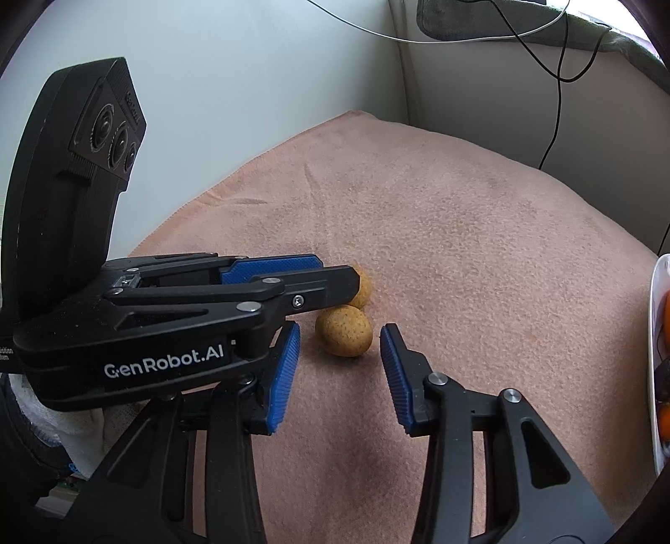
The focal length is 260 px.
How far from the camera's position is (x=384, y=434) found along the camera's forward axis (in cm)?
10.0

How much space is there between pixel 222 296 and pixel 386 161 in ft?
0.693

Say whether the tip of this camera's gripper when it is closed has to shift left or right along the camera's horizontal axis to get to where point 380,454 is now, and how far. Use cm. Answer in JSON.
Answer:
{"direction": "right", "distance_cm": 1.9}

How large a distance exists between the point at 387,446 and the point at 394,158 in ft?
0.776

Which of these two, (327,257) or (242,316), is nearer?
(242,316)

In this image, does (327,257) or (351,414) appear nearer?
(351,414)

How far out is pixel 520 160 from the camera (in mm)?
291

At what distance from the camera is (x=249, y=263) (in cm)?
12.9

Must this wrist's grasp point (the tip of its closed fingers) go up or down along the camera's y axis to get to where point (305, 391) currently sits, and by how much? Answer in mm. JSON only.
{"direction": "down", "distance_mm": 29}

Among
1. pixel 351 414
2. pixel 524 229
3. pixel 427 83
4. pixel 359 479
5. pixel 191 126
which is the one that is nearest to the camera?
pixel 359 479

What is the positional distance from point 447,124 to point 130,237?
491 mm

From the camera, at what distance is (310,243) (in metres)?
0.187

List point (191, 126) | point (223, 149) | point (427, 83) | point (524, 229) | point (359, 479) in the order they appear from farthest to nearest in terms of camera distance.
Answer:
point (427, 83)
point (223, 149)
point (191, 126)
point (524, 229)
point (359, 479)

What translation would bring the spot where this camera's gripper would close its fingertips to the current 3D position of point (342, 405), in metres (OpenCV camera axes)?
(0.001, 0.032, -0.016)

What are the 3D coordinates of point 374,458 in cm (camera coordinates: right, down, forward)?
(1.7, 8.8, 9.3)

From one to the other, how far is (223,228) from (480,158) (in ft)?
0.838

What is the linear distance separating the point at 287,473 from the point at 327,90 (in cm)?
39.8

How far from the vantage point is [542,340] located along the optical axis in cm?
10.4

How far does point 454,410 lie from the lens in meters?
0.061

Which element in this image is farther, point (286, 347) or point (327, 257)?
point (327, 257)

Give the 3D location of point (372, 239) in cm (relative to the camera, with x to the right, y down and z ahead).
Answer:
(2.4, -1.7, 17.6)

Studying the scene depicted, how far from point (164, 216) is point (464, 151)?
33.1 centimetres

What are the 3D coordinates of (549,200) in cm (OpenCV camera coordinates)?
(17.8, -5.4, 15.8)

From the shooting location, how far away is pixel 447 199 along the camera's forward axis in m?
0.185

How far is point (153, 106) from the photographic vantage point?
171 mm

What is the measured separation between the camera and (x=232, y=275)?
0.125m

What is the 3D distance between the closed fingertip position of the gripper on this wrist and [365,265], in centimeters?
5.4
